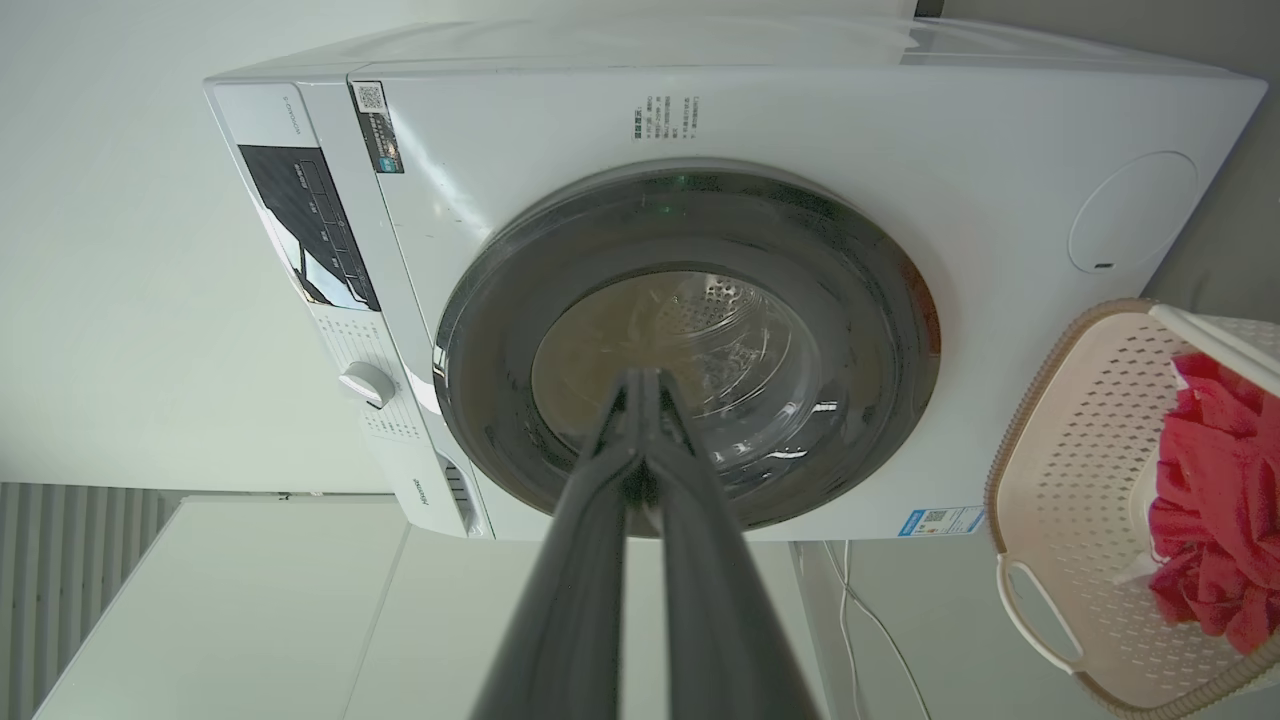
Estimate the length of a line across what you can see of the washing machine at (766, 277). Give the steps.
Physical size ≈ 81.5 cm
Endpoints: (285, 275), (1147, 279)
Apparent size = sqrt((1147 - 285)^2 + (279 - 275)^2) = 862 px
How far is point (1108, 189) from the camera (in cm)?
39.9
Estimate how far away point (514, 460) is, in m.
0.57
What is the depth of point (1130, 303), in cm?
35.8
